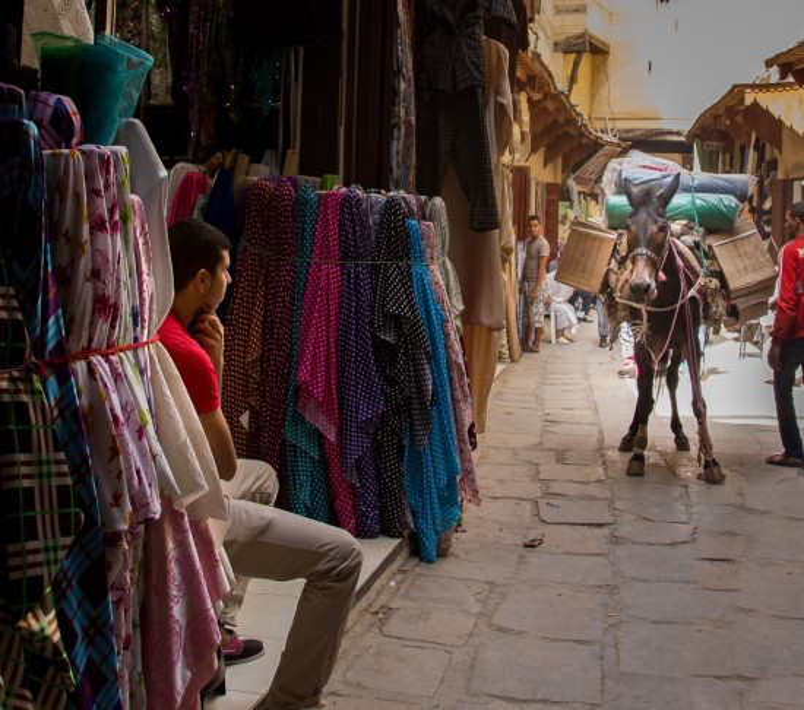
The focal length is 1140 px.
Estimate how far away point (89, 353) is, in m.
2.033
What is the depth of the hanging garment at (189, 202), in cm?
509.8
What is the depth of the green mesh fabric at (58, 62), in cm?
221.5
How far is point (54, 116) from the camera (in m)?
2.002
